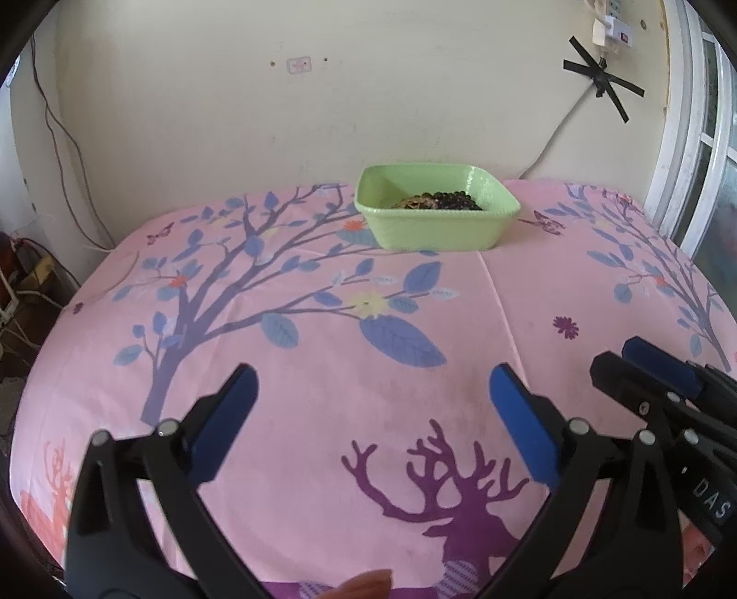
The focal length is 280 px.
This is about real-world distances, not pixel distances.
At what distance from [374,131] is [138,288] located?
0.400 metres

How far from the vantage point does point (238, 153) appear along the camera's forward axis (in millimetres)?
385

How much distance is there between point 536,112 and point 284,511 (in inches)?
22.19

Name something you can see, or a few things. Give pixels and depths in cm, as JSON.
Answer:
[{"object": "pink printed cloth", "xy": [461, 331], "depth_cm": 21.0}, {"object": "jewelry", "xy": [440, 201], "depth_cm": 32.8}]

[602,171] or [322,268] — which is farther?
[602,171]

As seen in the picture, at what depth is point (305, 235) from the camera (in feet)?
1.088

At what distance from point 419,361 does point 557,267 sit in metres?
0.196

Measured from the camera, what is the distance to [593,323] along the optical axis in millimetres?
200

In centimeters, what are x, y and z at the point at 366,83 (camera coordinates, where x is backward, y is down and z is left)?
(-32.4, -29.6, 0.8)

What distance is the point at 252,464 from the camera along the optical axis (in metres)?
0.141

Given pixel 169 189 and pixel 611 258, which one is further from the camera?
pixel 169 189

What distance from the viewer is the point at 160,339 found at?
21.6 cm

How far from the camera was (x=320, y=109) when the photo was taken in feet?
1.146

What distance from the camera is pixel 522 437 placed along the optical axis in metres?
0.076

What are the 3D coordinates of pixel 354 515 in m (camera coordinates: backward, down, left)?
(-0.120, 0.122, 0.009)

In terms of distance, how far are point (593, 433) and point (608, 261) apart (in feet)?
1.060

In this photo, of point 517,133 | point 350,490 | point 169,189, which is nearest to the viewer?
point 350,490

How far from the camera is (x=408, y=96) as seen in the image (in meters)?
0.337
